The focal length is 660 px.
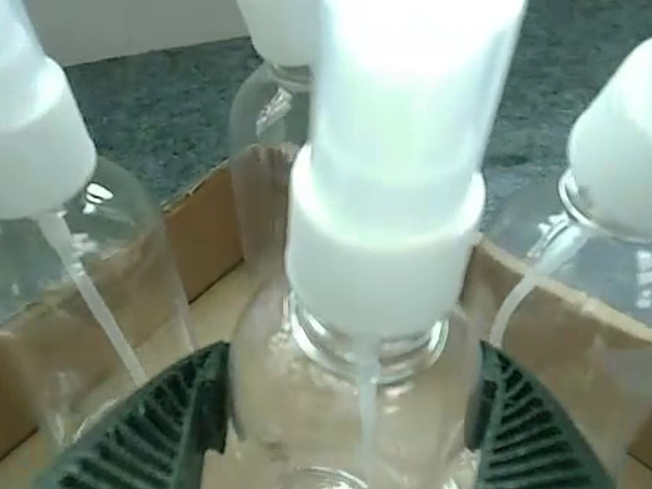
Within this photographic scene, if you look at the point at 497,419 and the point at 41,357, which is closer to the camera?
the point at 497,419

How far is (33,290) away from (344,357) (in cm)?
6.2

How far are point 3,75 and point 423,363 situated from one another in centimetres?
7.1

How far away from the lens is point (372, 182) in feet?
0.216

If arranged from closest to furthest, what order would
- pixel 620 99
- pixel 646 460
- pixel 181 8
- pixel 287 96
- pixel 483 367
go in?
pixel 620 99, pixel 483 367, pixel 287 96, pixel 646 460, pixel 181 8

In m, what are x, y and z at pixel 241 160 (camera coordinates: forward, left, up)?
(0.146, 0.019, 0.019)

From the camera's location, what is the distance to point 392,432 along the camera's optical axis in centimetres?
9.6

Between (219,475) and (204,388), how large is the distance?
0.084 m

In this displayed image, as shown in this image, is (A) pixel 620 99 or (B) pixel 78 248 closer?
(A) pixel 620 99

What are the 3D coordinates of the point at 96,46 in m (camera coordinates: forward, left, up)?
(0.317, 0.111, 0.096)

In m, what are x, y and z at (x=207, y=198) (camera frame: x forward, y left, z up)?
(0.203, 0.036, 0.014)

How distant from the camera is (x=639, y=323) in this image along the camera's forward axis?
10.7 centimetres

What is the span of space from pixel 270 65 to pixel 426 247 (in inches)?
2.78

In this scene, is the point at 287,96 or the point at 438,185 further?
the point at 287,96

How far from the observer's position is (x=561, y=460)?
0.090 metres

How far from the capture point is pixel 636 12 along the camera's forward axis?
350 mm

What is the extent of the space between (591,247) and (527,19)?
277 millimetres

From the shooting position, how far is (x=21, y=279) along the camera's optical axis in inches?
4.56

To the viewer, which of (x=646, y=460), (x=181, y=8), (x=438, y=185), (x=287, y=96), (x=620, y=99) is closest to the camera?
(x=438, y=185)

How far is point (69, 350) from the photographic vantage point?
127 mm

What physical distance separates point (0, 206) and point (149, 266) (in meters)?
0.030

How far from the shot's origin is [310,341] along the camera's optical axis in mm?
89

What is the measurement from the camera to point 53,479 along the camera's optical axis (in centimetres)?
8.1
